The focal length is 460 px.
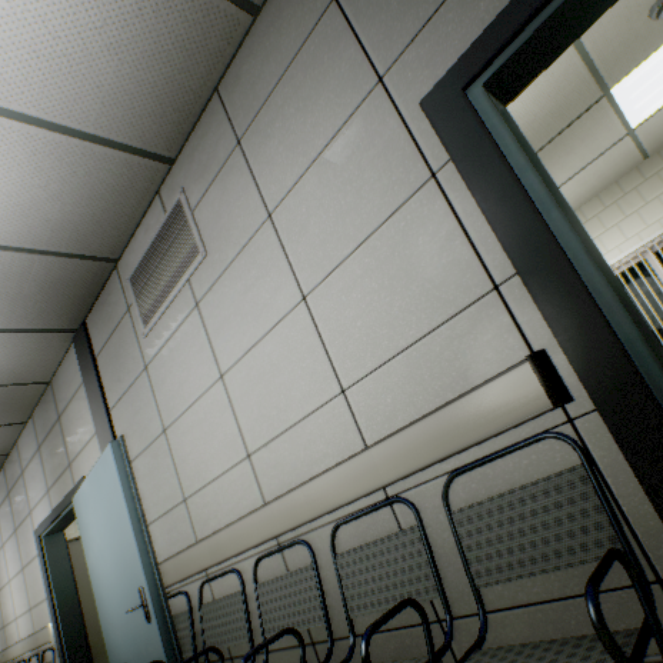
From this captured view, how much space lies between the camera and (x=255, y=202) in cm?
244

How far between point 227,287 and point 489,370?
1602 millimetres

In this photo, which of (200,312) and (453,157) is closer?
(453,157)

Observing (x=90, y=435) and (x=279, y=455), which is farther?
(x=90, y=435)

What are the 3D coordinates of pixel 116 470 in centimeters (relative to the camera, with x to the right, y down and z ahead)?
(-145, 96, 318)

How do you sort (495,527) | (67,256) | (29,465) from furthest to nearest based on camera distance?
(29,465)
(67,256)
(495,527)

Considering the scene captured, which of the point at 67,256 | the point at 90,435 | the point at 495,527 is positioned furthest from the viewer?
the point at 90,435

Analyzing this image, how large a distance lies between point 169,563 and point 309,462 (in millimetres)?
1619

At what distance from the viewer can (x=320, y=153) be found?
6.90ft

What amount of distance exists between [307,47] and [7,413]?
4855mm

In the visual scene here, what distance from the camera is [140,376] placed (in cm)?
340

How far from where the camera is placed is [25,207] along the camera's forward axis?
289 centimetres

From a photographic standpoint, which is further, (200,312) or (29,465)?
(29,465)

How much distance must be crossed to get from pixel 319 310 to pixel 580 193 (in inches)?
191

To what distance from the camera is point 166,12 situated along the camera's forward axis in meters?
2.24

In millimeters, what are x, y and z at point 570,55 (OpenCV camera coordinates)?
(1769, -2016, 3377)

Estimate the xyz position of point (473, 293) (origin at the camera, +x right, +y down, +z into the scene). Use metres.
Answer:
(0.50, -0.13, 1.57)

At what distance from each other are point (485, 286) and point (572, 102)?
330cm

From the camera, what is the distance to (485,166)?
60.0 inches

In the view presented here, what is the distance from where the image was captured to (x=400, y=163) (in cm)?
179

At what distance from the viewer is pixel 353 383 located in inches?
77.2

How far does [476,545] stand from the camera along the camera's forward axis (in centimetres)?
145

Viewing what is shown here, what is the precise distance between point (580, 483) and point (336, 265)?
1.28 m
